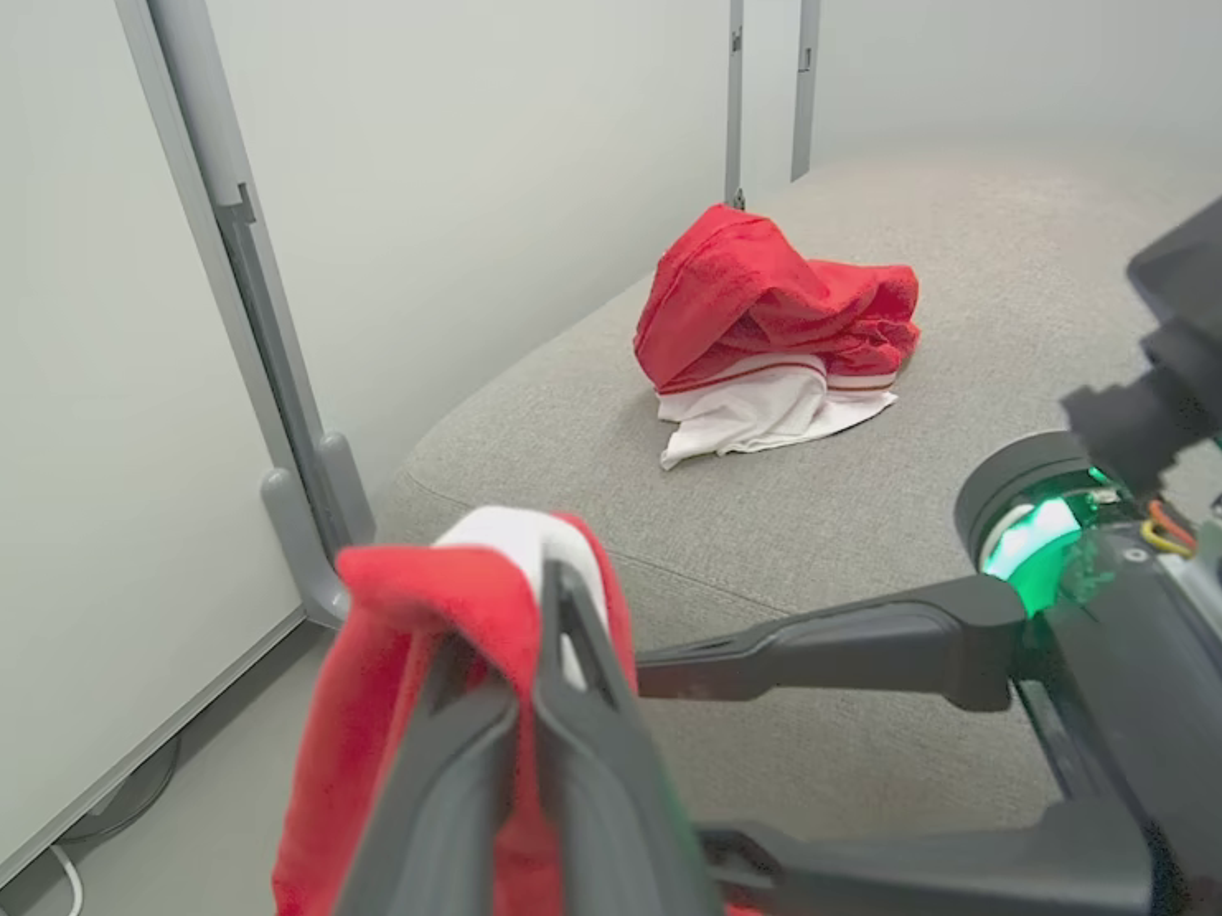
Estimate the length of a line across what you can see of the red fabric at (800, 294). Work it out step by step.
Actual size ~ 17.0 cm
Opposite edges: (647, 300), (917, 290)
Size in the image = sqrt((917 - 647)**2 + (300 - 290)**2) = 270 px
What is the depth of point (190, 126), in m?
0.650
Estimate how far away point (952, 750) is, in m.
0.381
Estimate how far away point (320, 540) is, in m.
0.892
